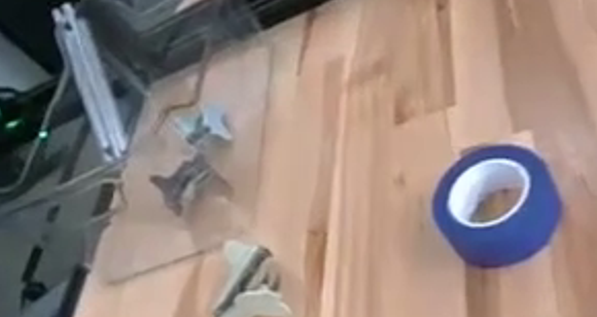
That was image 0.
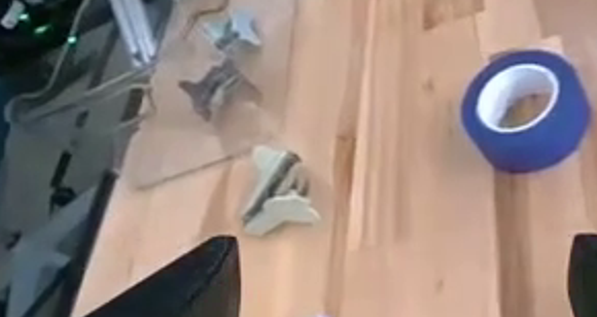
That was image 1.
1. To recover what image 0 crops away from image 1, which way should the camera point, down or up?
Down
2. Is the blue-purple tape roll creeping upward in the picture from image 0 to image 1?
Yes
